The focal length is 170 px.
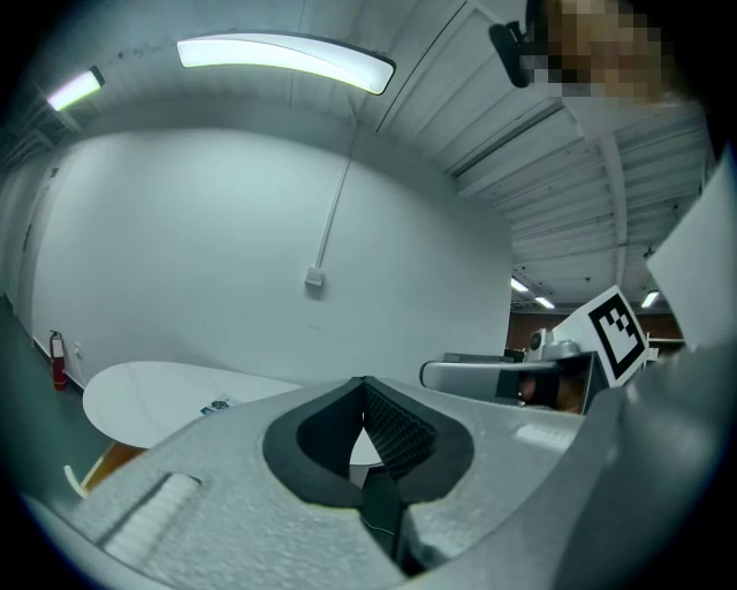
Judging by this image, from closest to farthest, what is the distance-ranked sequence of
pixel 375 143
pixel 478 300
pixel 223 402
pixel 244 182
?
pixel 223 402 < pixel 244 182 < pixel 375 143 < pixel 478 300

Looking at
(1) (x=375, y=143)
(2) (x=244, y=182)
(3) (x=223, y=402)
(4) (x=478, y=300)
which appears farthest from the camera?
(4) (x=478, y=300)

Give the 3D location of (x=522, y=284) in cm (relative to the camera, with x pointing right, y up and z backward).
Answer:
(252.5, 13.4, -230.5)

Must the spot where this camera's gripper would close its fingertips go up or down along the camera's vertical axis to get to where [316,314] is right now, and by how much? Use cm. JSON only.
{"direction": "down", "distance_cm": 6.3}

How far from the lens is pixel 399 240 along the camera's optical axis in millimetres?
1096

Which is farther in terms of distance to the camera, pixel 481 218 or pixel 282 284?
pixel 481 218

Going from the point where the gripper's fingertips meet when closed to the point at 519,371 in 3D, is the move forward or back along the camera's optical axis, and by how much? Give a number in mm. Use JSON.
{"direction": "back", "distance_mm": 25}

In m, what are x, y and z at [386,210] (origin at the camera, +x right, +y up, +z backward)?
(0.123, 0.537, -1.078)

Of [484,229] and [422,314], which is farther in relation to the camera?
[484,229]

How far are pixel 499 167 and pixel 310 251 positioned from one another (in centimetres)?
155.0

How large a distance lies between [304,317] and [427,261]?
87.6 centimetres

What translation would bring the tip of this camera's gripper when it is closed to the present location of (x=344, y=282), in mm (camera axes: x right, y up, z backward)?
(-134, 106, -855)

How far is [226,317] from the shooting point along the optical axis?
749 millimetres

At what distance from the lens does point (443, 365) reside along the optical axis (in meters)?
0.119

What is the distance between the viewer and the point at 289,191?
882mm

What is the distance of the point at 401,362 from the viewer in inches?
41.77

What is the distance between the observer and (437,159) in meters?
1.278

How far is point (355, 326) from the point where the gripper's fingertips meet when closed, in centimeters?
87.8

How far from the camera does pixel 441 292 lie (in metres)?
1.197

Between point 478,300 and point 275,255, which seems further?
point 478,300

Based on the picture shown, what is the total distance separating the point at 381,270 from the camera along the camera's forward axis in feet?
3.424

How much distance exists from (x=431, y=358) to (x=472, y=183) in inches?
58.13

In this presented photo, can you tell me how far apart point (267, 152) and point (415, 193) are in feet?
3.432

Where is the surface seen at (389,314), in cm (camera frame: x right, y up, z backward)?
(13.5, -13.2, -104.9)

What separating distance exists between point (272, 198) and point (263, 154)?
35.0 cm

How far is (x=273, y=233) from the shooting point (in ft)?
2.780

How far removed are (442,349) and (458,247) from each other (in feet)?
2.664
